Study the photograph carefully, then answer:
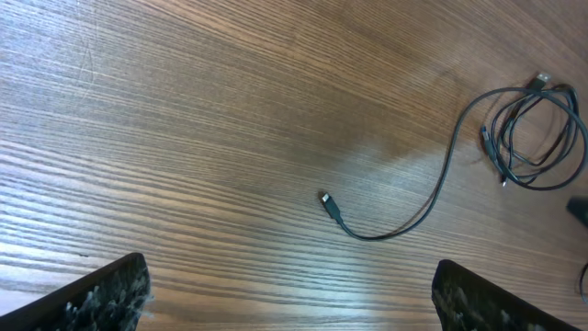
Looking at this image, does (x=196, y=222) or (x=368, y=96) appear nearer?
(x=196, y=222)

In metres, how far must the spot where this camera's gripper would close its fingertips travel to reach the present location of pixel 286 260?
0.235

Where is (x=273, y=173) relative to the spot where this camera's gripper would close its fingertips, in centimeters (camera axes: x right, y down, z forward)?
(-2.0, -2.7, 19.1)

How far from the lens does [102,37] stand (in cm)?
21.2

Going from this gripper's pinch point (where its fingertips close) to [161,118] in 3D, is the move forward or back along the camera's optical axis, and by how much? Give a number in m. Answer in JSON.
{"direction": "forward", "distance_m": 0.144}

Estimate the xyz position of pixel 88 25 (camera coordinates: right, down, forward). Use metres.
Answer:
(-0.145, -0.099, 0.207)

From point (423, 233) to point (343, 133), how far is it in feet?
0.604

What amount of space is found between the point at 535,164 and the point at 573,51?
15.0 centimetres

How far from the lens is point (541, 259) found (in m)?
0.495

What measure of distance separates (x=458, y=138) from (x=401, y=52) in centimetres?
13.3

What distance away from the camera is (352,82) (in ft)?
0.944

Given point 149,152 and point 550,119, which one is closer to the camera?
point 149,152

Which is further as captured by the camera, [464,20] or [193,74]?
[464,20]

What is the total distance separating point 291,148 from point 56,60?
0.191 meters

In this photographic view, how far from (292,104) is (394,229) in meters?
0.201

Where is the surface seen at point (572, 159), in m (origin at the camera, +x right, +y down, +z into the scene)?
(0.419, -0.010, 0.445)

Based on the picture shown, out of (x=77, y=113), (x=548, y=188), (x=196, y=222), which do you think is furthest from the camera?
(x=548, y=188)

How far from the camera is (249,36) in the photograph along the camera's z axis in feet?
0.803

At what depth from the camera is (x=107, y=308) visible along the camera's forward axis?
0.076 metres

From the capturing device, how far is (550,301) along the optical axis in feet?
1.791

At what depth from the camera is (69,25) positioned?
0.203m

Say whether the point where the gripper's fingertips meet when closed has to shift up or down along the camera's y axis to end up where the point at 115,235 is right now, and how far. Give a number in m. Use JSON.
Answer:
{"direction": "down", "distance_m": 0.026}

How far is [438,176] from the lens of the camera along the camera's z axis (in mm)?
361

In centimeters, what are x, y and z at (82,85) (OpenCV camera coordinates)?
(-15.5, -5.9, 21.6)

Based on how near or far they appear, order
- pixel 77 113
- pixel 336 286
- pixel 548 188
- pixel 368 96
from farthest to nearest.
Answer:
pixel 548 188 > pixel 336 286 > pixel 368 96 > pixel 77 113

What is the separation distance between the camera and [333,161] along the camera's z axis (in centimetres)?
30.5

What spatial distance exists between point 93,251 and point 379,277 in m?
0.313
